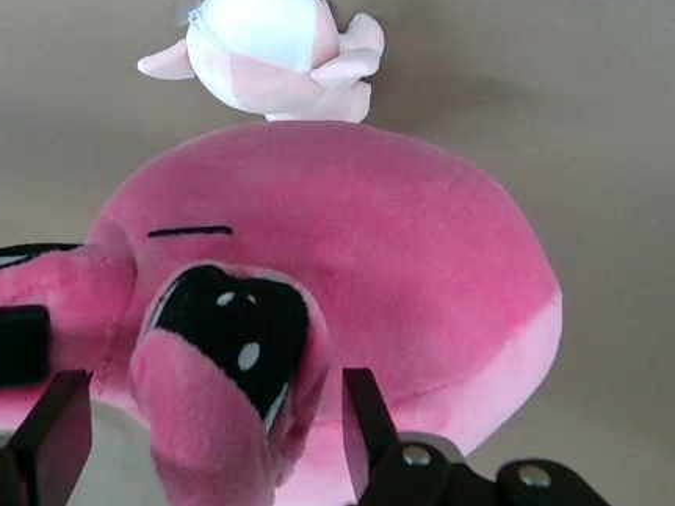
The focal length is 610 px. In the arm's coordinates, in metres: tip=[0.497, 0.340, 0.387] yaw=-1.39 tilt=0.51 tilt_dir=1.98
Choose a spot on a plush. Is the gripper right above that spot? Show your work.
Plush: pixel (262, 44)
Where the gripper would land: (214, 392)
Error right in the picture ≈ -0.102 m (measured parallel to the ground, though from here the point appears right of the landing spot)
Error up in the picture ≈ 0.087 m
Picture right, in the arm's axes = (cos(yaw), sin(yaw)) = (cos(-1.39), sin(-1.39)) = (0.180, -0.984)
Picture up, in the arm's axes = (-sin(yaw), cos(yaw)) = (0.984, 0.180)
Move = error right × picture right + error up × picture up = -0.102 × (0.180, -0.984) + 0.087 × (0.984, 0.180) = (0.067, 0.116) m
Target = tip + move = (0.497, 0.340) + (0.067, 0.116) = (0.564, 0.456) m
Length of the move = √(0.067² + 0.116²) = 0.134 m
Lined up (within 0.02 m)? 0.134 ≥ 0.02, so no
